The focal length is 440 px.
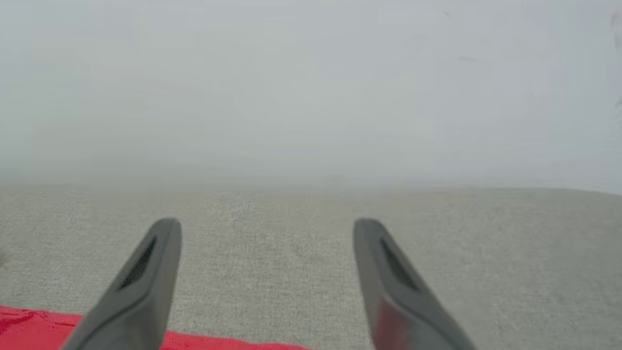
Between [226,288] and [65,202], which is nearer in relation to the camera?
[226,288]

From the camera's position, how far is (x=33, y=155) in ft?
2.01

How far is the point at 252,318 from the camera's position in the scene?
0.29 metres

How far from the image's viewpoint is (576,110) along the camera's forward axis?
22.31 inches

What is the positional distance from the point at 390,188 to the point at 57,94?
0.47m

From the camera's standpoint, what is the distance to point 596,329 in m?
0.29

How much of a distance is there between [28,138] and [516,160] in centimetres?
67.9

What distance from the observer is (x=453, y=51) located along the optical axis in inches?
20.94

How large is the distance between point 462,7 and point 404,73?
9.0cm

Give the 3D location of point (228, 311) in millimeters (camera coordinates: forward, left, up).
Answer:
(295, 57, -95)

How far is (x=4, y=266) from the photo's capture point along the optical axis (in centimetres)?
33.2

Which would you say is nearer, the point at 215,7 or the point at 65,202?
the point at 65,202

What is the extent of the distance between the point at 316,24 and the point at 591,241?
1.135ft

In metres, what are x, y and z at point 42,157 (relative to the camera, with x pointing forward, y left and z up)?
(0.614, 0.400, 0.028)

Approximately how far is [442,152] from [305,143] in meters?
0.18

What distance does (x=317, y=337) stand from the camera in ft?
0.91

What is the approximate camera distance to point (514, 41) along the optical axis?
52.6cm

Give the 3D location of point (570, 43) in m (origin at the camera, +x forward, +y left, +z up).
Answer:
(0.526, -0.286, 0.146)

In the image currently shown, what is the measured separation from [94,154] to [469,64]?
0.51m

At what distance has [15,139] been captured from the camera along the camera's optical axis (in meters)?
0.60

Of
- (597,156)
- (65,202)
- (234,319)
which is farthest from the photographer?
(597,156)

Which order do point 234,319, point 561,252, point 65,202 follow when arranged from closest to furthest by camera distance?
1. point 234,319
2. point 561,252
3. point 65,202

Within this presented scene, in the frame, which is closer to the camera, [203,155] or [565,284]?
[565,284]
